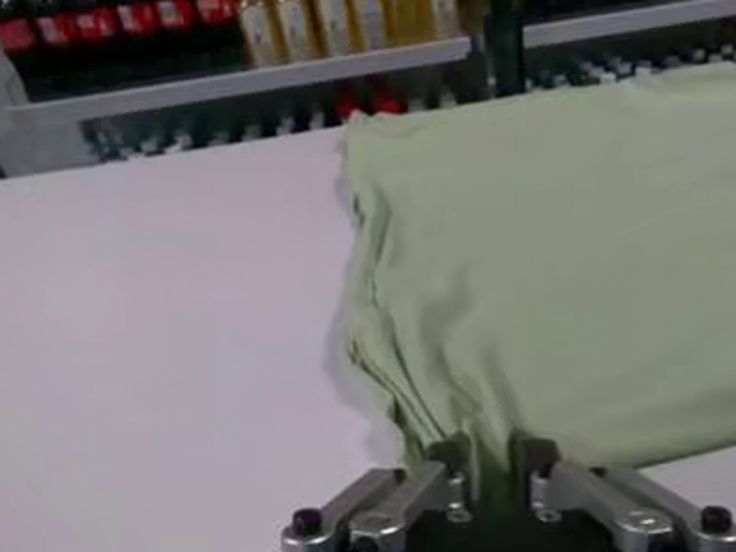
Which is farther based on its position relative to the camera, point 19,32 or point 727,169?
point 19,32

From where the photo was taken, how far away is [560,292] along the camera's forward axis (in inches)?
12.70

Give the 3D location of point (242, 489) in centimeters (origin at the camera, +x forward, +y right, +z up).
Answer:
(26.3, -5.1, -8.9)

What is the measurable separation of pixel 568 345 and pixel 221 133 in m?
1.286

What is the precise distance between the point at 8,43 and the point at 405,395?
124.3 cm

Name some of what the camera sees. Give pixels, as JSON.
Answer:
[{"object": "green cloth", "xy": [482, 442]}]

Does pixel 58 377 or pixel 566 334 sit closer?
pixel 566 334

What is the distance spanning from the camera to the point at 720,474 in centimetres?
22.0

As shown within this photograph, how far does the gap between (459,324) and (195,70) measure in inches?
43.47

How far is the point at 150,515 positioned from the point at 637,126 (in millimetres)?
441

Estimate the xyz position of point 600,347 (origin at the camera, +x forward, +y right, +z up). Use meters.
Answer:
(0.280, 0.110, -0.034)

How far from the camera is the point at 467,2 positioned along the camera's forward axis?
1.194 meters

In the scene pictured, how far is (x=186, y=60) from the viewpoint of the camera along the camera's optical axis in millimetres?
1262

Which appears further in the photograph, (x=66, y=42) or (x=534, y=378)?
(x=66, y=42)

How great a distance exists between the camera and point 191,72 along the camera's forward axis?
126.4 centimetres

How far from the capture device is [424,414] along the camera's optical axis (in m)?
0.266

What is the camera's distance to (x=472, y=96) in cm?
130.3

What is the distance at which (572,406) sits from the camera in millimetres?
253
